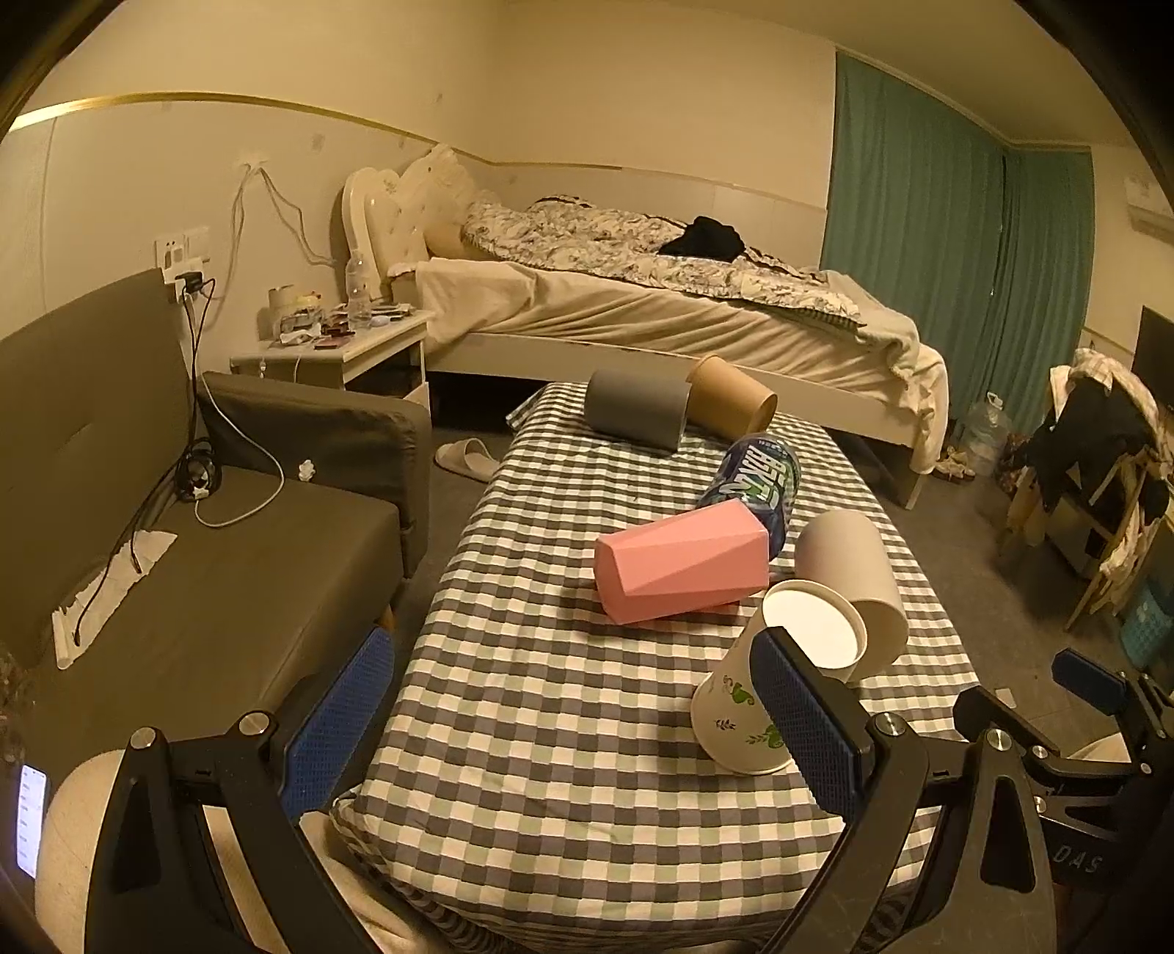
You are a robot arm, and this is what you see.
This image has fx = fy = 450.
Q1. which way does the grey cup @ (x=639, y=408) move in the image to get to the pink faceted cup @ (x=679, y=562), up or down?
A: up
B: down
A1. B

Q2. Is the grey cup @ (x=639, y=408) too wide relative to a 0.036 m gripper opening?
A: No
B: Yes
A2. B

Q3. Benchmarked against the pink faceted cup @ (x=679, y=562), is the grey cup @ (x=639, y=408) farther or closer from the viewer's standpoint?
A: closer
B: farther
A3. B

